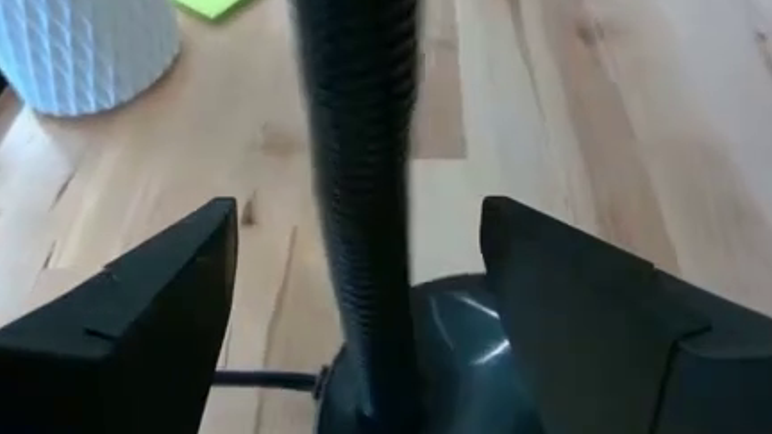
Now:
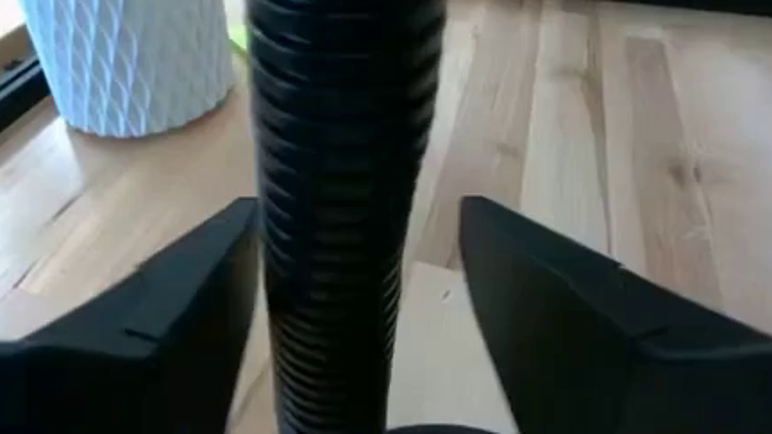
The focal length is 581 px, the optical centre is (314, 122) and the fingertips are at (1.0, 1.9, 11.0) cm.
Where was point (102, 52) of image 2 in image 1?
[59, 41]
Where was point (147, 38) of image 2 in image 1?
[98, 18]
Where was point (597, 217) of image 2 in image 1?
[525, 84]
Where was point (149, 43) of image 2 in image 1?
[100, 22]
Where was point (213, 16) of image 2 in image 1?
out of view
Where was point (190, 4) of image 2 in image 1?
out of view
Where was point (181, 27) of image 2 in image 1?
out of view
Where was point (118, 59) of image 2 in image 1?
[76, 45]
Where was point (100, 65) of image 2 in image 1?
[60, 53]
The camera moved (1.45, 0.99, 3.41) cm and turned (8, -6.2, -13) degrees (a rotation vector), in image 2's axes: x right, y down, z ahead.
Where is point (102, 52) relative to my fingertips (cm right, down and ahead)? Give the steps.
Match in image 1: (59, 41)
Lens distortion: small
With the camera's turn undone = (59, 41) rotated by (-8, 6.2, 13) degrees = (148, 78)
Shift in x = 148 − 102 = 46 px
Pixels from centre = 148 − 314 = -166 px
Depth = (focal length × move right − pixels from centre × move ahead) / shift = (581 × 1.45 − (-166) × 3.41) / 46 = (842.45 − (-566.06)) / 46 = 1408.51 / 46 = 30.6 cm
Right of the camera = (x − centre x) × depth / focal length = (102 − 314) × 30.6 / 581 = -11.2 cm
Down from the camera = (y − centre y) × depth / focal length = (52 − 122) × 30.6 / 581 = -3.7 cm
Offset = (right, down, depth) − fingertips = (-11.2, -3.7, 30.6) − (1.0, 1.9, 11.0) = (-12.2, -5.6, 19.6) cm
If I closed now, would that point be between the fingertips? no
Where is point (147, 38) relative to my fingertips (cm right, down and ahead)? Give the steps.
Match in image 1: (98, 18)
Lens distortion: small
With the camera's turn undone = (98, 18) rotated by (-8, 6.2, 13) degrees = (188, 65)
Shift in x = 188 − 147 = 41 px
Pixels from centre = 188 − 314 = -126 px
Depth = (focal length × move right − pixels from centre × move ahead) / shift = (581 × 1.45 − (-126) × 3.41) / 41 = (842.45 − (-429.66)) / 41 = 1272.11 / 41 = 31.0 cm
Right of the camera = (x − centre x) × depth / focal length = (147 − 314) × 31.0 / 581 = -8.9 cm
Down from the camera = (y − centre y) × depth / focal length = (38 − 122) × 31.0 / 581 = -4.5 cm
Offset = (right, down, depth) − fingertips = (-8.9, -4.5, 31.0) − (1.0, 1.9, 11.0) = (-9.9, -6.4, 20.0) cm
If I closed now, would that point be between the fingertips? no
